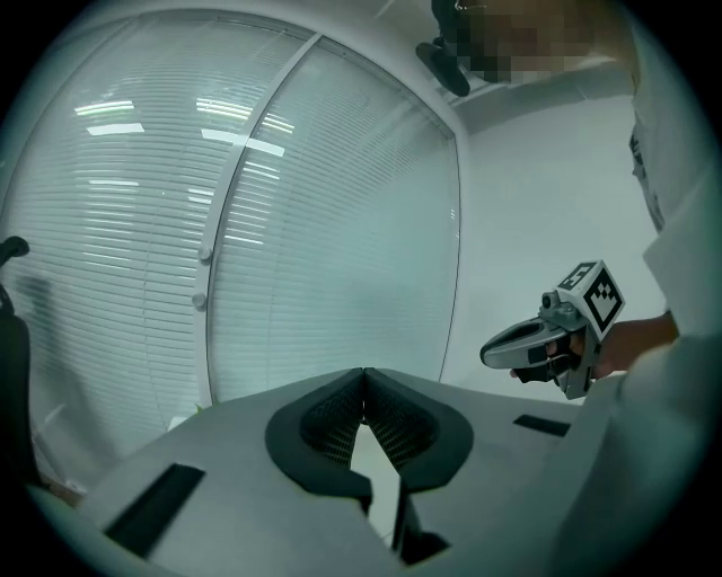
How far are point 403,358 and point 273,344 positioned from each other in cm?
56.5

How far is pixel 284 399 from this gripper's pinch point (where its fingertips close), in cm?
6.0

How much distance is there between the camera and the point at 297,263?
0.474 metres

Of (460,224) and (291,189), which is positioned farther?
(460,224)

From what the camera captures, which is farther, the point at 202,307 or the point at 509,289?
the point at 509,289

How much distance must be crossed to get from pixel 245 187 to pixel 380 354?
738 mm

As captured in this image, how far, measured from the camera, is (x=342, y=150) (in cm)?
51.5

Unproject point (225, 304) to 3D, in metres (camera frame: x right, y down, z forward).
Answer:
(-0.355, 0.042, 0.374)

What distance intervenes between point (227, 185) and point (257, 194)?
88 mm

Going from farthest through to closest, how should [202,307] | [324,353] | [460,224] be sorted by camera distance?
[460,224], [324,353], [202,307]

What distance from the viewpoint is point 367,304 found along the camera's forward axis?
617 mm

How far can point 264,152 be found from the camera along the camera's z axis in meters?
0.382

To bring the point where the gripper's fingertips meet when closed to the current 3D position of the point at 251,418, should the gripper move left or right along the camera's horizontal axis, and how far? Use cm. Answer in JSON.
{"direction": "left", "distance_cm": 5.3}

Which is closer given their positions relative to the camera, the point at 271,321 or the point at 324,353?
the point at 271,321

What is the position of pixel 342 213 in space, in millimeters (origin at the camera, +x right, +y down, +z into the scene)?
(-64, -252, 539)

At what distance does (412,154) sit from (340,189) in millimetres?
510

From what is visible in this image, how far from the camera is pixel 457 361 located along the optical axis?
911mm

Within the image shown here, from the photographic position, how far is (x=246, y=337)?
40.8cm

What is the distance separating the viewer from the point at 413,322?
766 mm

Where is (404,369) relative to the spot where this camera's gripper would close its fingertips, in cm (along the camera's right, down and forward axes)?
(19.7, 33.4, 65.1)

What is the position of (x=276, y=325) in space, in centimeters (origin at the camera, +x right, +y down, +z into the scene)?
(-24.2, 10.5, 45.3)

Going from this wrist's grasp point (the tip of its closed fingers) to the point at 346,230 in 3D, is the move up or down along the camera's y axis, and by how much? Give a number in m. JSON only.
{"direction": "up", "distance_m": 0.250}

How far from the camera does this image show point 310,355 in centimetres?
51.2

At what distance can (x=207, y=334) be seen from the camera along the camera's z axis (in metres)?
0.343

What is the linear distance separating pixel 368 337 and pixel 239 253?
1.659 ft

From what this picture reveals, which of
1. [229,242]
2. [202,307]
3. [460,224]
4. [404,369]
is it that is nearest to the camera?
[202,307]

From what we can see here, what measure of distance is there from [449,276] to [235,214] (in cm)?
101.6
